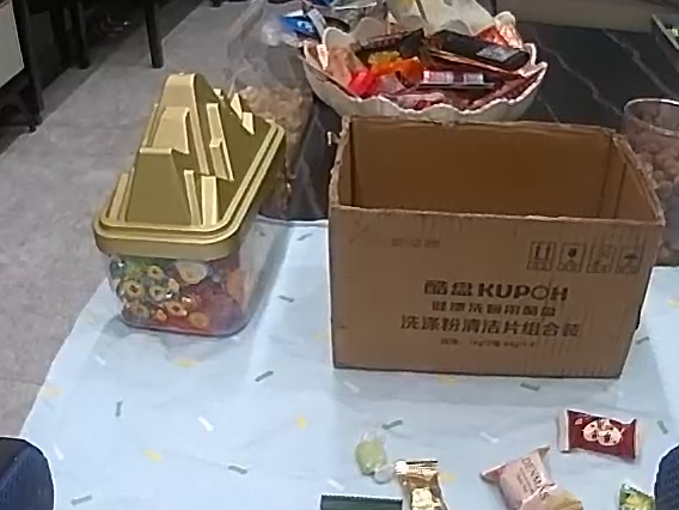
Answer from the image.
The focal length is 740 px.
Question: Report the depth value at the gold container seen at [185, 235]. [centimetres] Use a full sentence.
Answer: The gold container seen at [185, 235] has a depth from the camera of 55.6 cm.

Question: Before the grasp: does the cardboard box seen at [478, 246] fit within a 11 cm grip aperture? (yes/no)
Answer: No.

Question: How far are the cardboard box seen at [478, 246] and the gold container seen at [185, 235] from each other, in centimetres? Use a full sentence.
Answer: Going straight from the cardboard box seen at [478, 246] to the gold container seen at [185, 235] covers 22.3 cm.

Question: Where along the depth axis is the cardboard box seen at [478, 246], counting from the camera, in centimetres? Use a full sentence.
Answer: The cardboard box seen at [478, 246] sits 49.3 cm from the camera.

